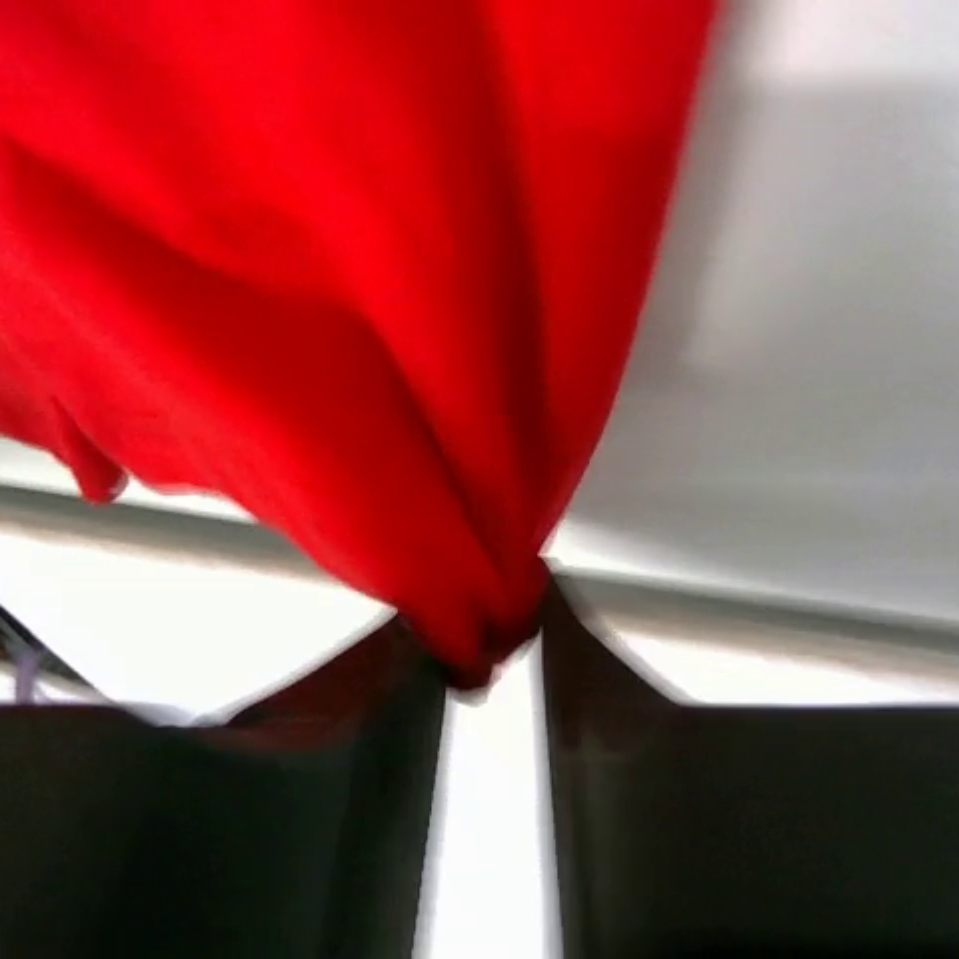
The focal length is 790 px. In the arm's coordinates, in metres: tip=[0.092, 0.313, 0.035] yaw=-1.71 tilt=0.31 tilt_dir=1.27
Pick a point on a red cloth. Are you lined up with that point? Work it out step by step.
Red cloth: at (298, 258)
Going straight down, the gripper lands at: (496, 574)
Gap right in the picture ≈ -0.037 m
Gap up in the picture ≈ 0.053 m
Picture right, in the arm's axes = (cos(yaw), sin(yaw)) = (cos(-1.71), sin(-1.71)) = (-0.139, -0.990)
Picture up, in the arm's axes = (-sin(yaw), cos(yaw)) = (0.990, -0.139)
Move = gap right × picture right + gap up × picture up = -0.037 × (-0.139, -0.990) + 0.053 × (0.990, -0.139) = (0.058, 0.029) m
Target = tip + move = (0.092, 0.313) + (0.058, 0.029) = (0.150, 0.342) m
Length of the move = √(0.058² + 0.029²) = 0.065 m
Lined up (within 0.02 m)? 0.065 ≥ 0.02, so no
